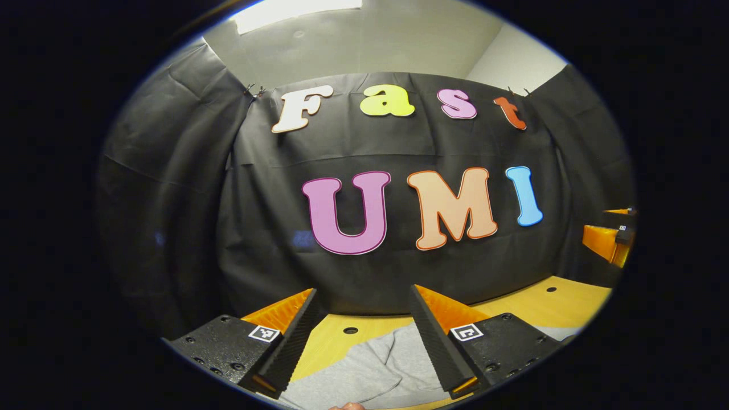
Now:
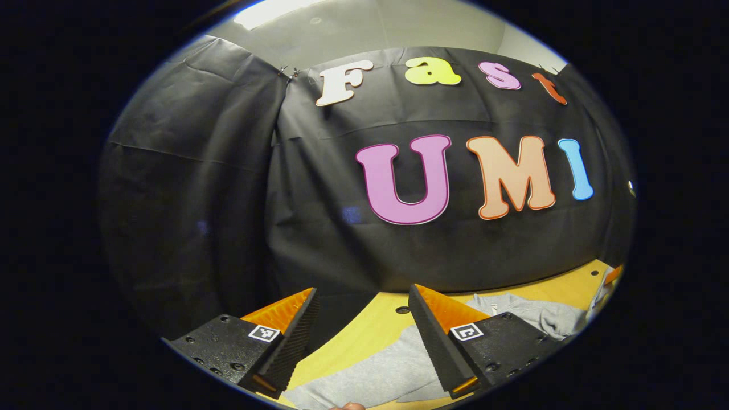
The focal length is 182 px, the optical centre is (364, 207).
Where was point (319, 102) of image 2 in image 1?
[274, 129]
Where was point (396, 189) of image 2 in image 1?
[337, 221]
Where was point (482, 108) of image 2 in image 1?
[429, 141]
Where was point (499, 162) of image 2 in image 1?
[438, 196]
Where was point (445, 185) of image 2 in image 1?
[383, 219]
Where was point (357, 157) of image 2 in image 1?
[303, 189]
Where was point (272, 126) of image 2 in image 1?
[228, 148]
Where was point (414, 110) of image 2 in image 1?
[362, 144]
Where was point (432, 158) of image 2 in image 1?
[372, 194]
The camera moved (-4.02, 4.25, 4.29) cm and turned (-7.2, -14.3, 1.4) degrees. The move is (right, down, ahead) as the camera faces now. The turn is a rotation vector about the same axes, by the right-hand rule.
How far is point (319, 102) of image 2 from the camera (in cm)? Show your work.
In image 1: (274, 129)
Lens distortion: too large to triangulate
Depth by eye ≈ 67.2 cm
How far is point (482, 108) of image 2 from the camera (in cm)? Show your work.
In image 1: (429, 141)
Lens distortion: too large to triangulate
Depth by eye ≈ 47.5 cm
